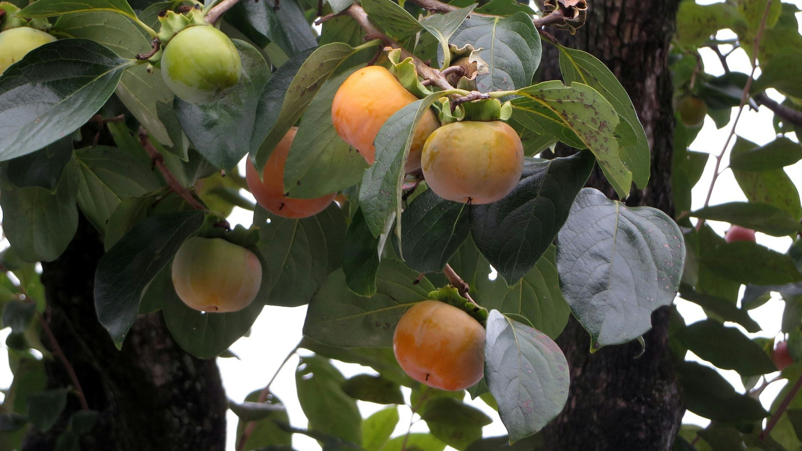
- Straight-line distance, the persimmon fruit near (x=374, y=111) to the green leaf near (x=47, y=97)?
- The direct distance between the persimmon fruit near (x=374, y=111) and the green leaf near (x=47, y=97) works out to 223 millimetres.
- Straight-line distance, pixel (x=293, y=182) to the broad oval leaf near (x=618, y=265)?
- The direct distance between pixel (x=293, y=182) and the broad oval leaf near (x=618, y=265) works out to 236 millimetres.
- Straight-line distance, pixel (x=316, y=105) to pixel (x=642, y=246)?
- The direct distance between pixel (x=316, y=105) and pixel (x=642, y=246) works out to 241 millimetres.
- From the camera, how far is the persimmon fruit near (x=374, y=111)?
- The camera sees the persimmon fruit near (x=374, y=111) at a depth of 678 millimetres.
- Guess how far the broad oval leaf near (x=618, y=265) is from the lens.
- The distance from the camera to the broad oval leaf near (x=618, y=265) is 706 millimetres.
